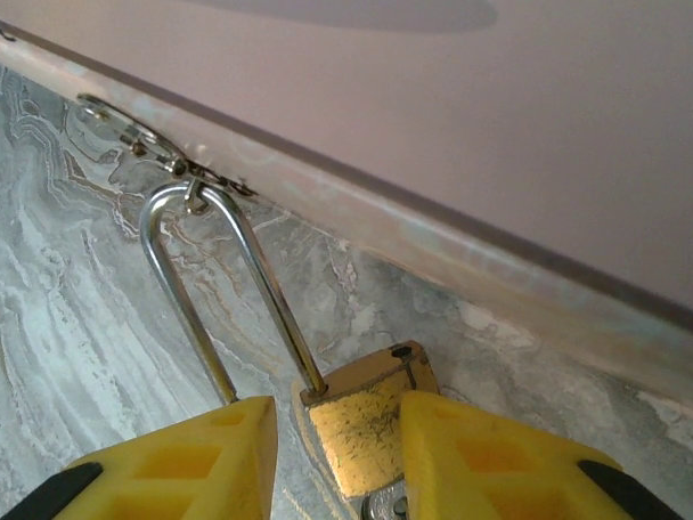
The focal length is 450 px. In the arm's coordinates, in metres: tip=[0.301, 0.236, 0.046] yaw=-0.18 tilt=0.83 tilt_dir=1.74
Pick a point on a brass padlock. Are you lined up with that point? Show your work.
Brass padlock: at (351, 405)
Spot straight below the gripper: (348, 414)
Error right in the image ≈ 0.001 m
Error up in the image ≈ 0.002 m
Image right, in the arm's axes = (cos(yaw), sin(yaw)) = (cos(-0.18), sin(-0.18)) = (0.984, -0.179)
Image up, in the arm's axes = (-sin(yaw), cos(yaw)) = (0.179, 0.984)
Move = error right × image right + error up × image up = 0.001 × (0.984, -0.179) + 0.002 × (0.179, 0.984) = (0.001, 0.002) m
New position = tip + move = (0.301, 0.236) + (0.001, 0.002) = (0.302, 0.238) m
Length of the move = √(0.001² + 0.002²) = 0.002 m
Lined up (within 0.02 m)? 0.002 < 0.02, so yes
